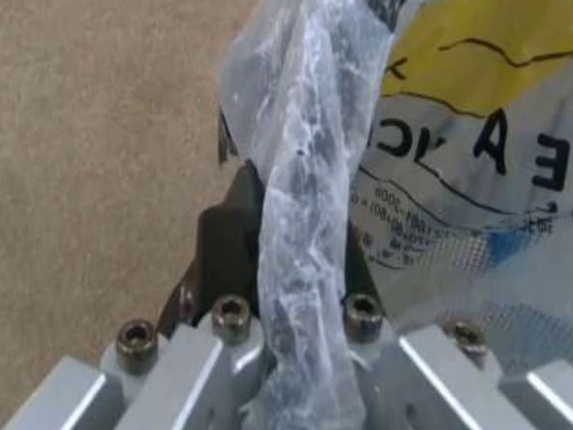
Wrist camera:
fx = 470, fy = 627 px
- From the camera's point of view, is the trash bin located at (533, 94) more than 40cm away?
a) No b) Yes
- a
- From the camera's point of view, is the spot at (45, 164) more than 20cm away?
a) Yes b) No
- a
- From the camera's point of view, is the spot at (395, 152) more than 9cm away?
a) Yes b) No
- a
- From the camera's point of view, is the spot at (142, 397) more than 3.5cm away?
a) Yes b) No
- a
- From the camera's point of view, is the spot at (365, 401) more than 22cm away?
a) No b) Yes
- a
